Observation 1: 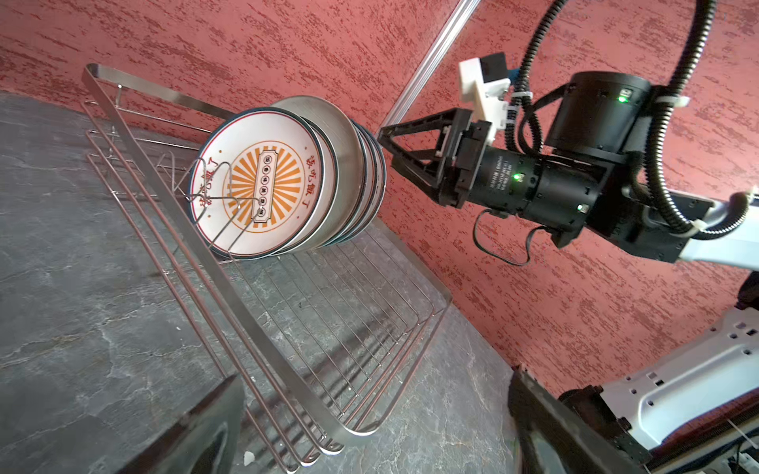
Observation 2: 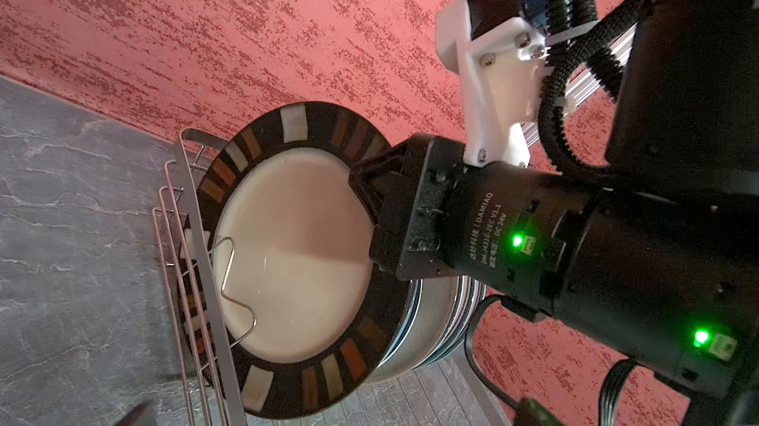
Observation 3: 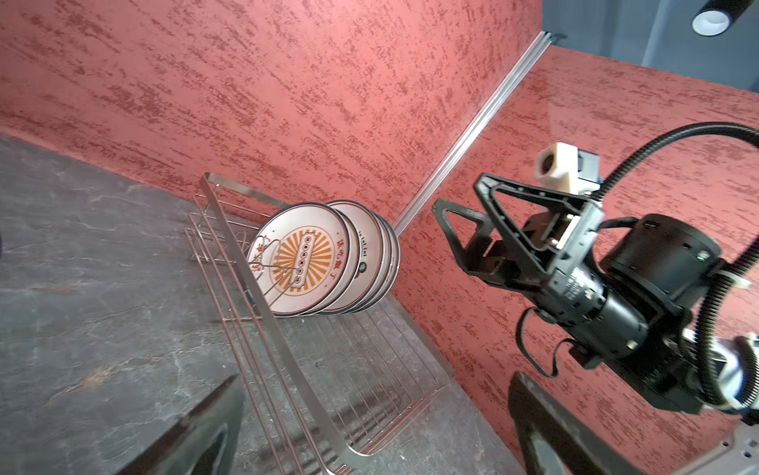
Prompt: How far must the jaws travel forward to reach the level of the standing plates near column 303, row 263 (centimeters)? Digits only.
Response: 29.6

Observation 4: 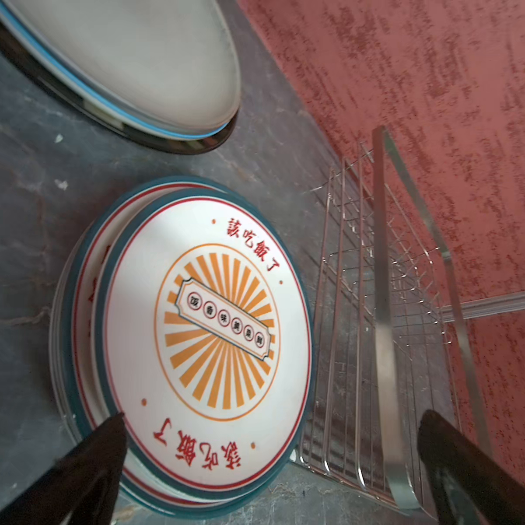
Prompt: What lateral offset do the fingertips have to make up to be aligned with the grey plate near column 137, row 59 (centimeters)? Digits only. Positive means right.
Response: -9.5

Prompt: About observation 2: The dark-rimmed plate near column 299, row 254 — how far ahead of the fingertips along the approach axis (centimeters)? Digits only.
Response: 17.8

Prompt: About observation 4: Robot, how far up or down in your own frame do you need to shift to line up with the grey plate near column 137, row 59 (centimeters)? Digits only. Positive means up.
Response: 11.4

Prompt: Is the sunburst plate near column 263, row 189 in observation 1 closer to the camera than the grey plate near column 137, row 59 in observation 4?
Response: No.

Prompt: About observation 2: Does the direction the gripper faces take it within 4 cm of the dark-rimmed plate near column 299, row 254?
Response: No.

